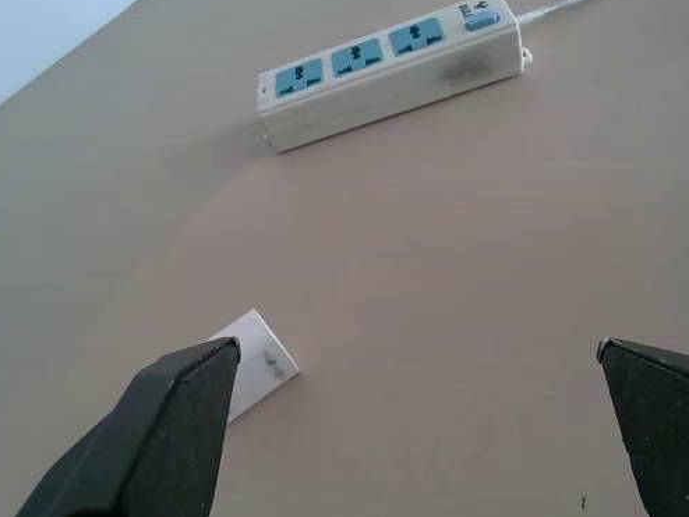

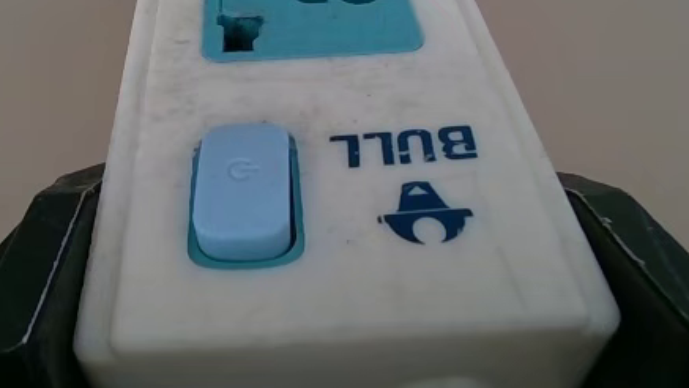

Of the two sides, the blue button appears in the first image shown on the right.
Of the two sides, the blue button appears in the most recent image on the left.
